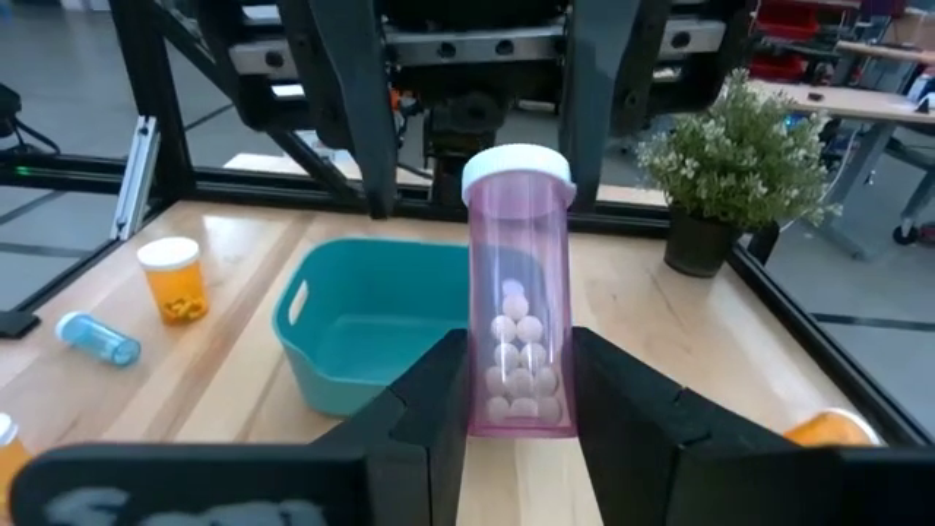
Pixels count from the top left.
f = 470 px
How far is the pink medicine bottle @ <517, 189> from the teal bin @ <387, 297>? Tell me briefly. Answer: Approximately 34.4 centimetres.
Can I get the width of the pink medicine bottle? Tell me briefly. Answer: I'd put it at 2.1 centimetres.
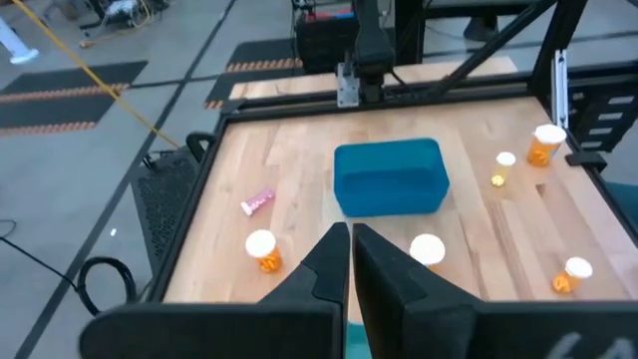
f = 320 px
How far is the small white cap @ <579, 269> from the teal bin @ <391, 175>? Tell me briefly. Answer: Approximately 30.7 centimetres.
Can I get the width of the teal bin @ <391, 175>? Tell me briefly. Answer: I'd put it at 18.4 centimetres.
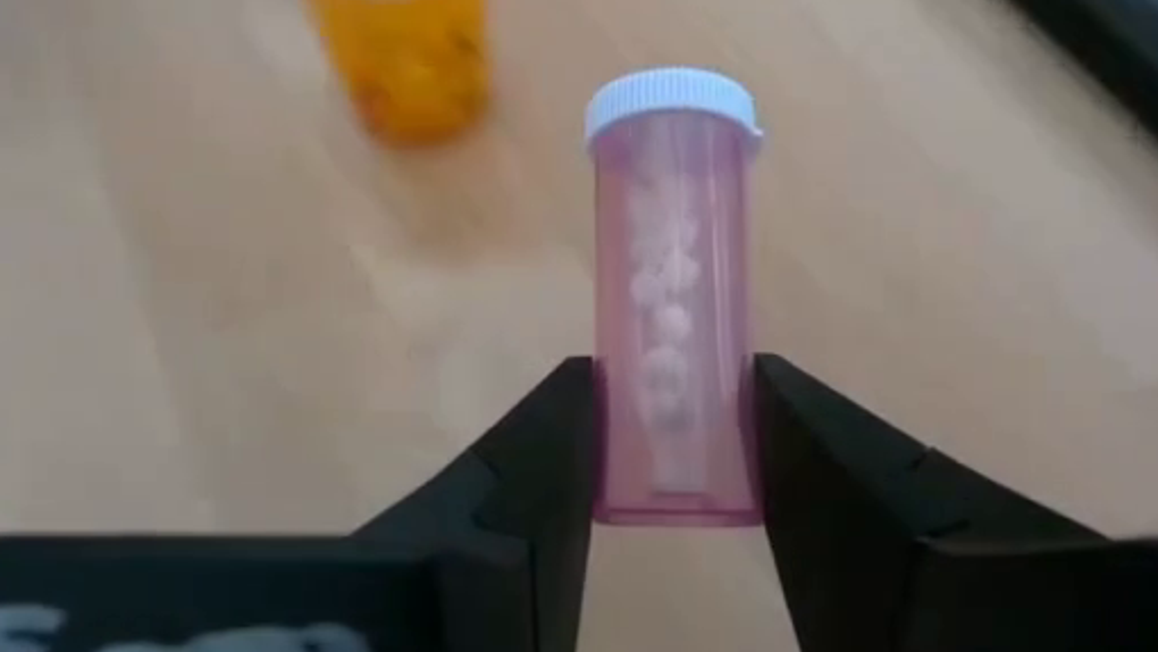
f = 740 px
Can I get the width of the pink bottle? Tell me briefly. Answer: I'd put it at 2.0 centimetres.
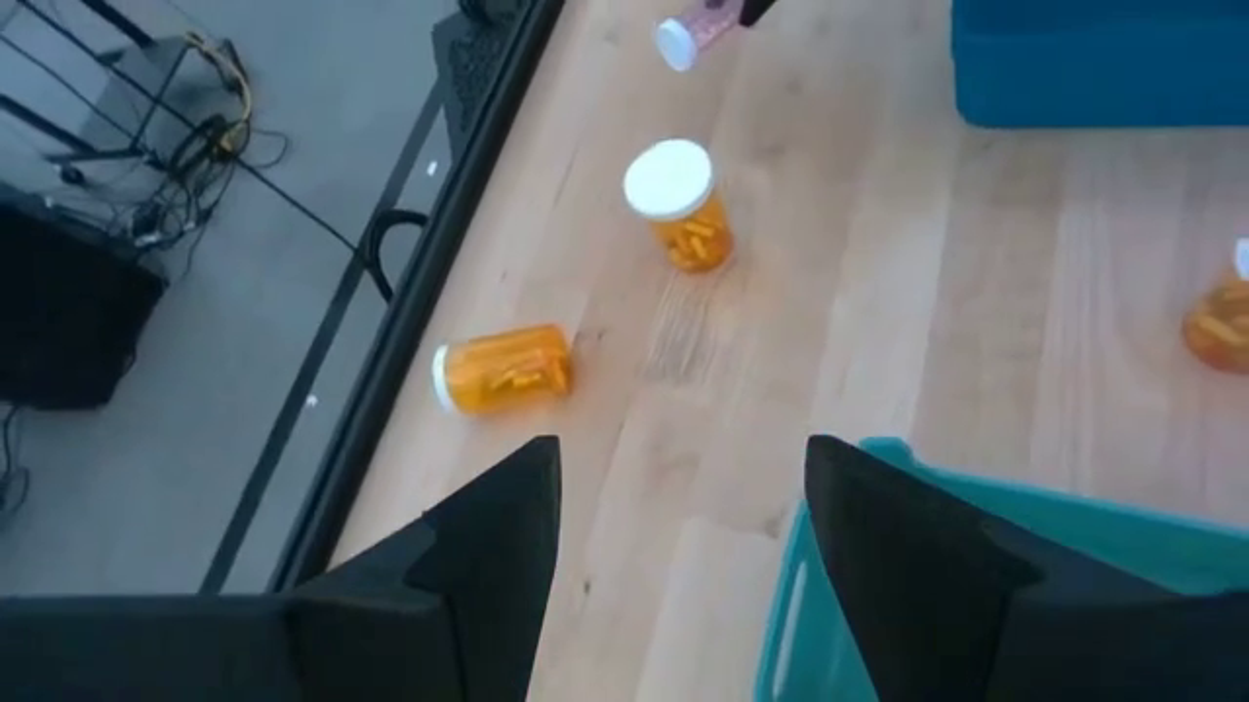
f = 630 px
Can I get the width of the small bottle @ <670, 176>? Tell me briefly. Answer: I'd put it at 3.8 centimetres.
